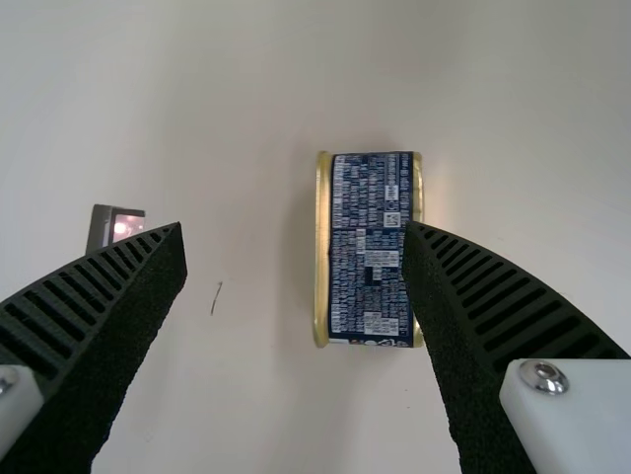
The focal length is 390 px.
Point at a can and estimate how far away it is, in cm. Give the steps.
Pixel: (369, 193)
Opposite edges: (368, 344), (369, 153)
Span in the image = √((369 - 368)² + (344 - 153)²) = 191 px
Physical span ≈ 9.5 cm
Distance from the camera = focal length × physical span / span in the image = 390 × 9.5 / 191 = 19.4 cm
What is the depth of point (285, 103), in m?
0.26
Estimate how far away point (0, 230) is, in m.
0.32
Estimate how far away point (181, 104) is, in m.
0.28
